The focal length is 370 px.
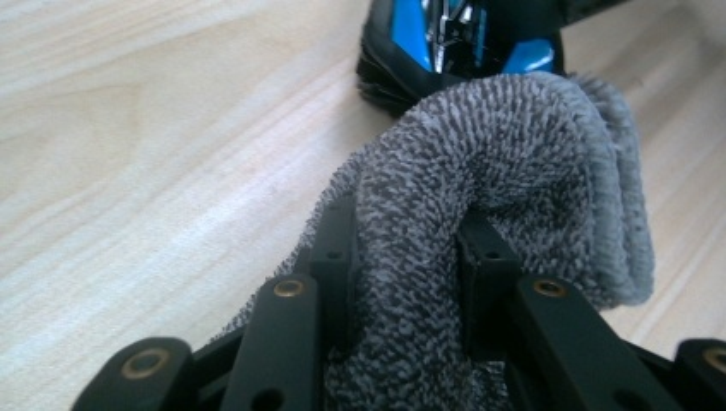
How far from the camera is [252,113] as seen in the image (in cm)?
12.6

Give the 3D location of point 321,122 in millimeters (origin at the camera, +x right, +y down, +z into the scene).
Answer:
(-15, -29, 130)

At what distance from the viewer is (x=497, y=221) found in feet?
0.270

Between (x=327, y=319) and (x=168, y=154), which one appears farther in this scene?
(x=168, y=154)

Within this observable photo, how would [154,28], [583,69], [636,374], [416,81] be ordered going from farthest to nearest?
[583,69], [154,28], [416,81], [636,374]

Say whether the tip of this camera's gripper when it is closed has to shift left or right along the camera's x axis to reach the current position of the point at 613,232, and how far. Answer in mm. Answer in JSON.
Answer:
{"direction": "right", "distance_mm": 42}

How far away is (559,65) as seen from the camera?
0.388 ft

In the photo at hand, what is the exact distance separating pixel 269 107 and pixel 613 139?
0.101 m

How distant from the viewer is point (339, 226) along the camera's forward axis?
0.077m

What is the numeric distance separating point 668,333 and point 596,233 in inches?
3.77

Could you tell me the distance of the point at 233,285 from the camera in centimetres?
11.2

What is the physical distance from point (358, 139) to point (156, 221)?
0.229 ft

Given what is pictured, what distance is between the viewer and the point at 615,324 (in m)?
0.133

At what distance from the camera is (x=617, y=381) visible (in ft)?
0.153

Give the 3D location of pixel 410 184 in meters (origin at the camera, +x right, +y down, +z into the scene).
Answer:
(0.009, -0.004, 0.072)

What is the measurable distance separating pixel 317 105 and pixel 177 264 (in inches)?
2.73

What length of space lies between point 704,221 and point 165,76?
21.4 centimetres

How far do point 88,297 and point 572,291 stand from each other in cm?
12.0

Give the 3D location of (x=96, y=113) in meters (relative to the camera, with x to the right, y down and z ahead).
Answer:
(-0.084, -0.029, 0.116)

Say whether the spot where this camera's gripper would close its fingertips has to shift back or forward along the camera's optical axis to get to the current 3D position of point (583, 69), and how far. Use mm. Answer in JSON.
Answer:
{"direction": "forward", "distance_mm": 46}

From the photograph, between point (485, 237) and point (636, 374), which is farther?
point (485, 237)

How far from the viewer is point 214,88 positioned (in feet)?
0.411

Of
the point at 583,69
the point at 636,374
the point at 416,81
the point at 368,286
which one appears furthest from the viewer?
the point at 583,69

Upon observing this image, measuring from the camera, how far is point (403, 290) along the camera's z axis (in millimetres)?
67

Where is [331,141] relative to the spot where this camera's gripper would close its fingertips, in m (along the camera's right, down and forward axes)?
(-0.021, -0.030, 0.015)

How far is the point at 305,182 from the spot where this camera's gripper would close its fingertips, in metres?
0.034

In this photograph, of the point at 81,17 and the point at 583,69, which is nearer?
the point at 81,17
